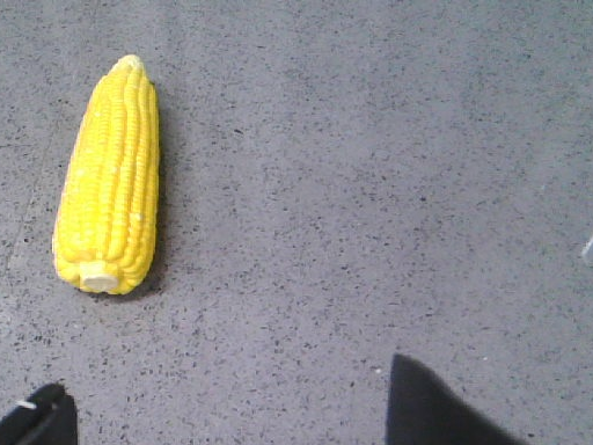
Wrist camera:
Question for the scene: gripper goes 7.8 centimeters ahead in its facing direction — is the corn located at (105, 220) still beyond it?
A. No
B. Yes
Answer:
B. Yes
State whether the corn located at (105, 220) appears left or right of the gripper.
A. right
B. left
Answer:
B. left
